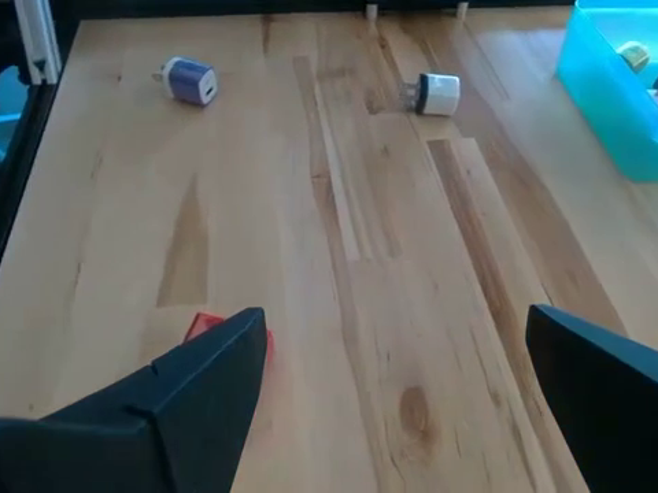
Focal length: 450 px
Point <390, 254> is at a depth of 315 millimeters.
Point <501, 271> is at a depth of 307 millimeters.
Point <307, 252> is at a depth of 316 millimeters.
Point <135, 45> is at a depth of 457 millimeters.
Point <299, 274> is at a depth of 306 millimeters.
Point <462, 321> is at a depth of 285 millimeters.
